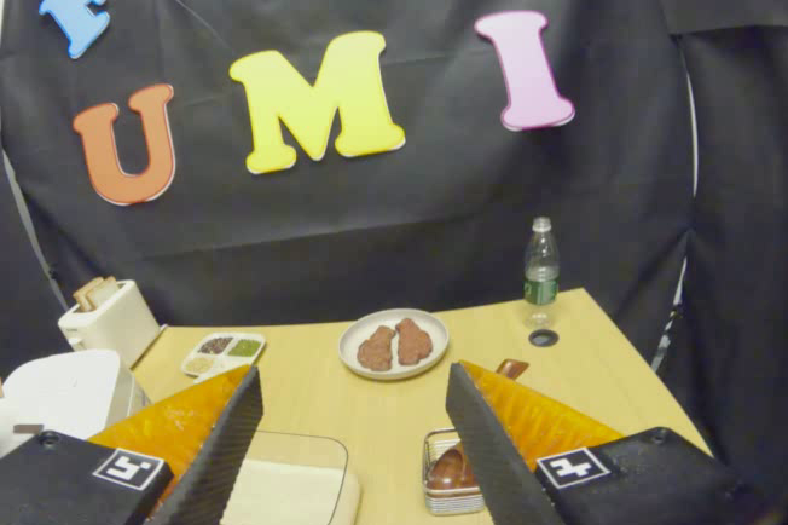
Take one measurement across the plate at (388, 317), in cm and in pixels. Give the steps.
True span ≈ 20.3 cm
Edge pixels: (340, 352), (449, 336)
Span in pixels = √((449 - 340)² + (352 - 336)²) = 110 px
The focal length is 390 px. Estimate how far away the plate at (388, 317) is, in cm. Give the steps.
Depth = focal length × true span / span in pixels = 390 × 20.3 / 110 = 72.0 cm
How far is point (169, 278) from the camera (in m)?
0.928
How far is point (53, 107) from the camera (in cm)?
79.7
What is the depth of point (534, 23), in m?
0.733
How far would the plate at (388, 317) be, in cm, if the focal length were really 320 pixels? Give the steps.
Depth = focal length × true span / span in pixels = 320 × 20.3 / 110 = 59.1 cm
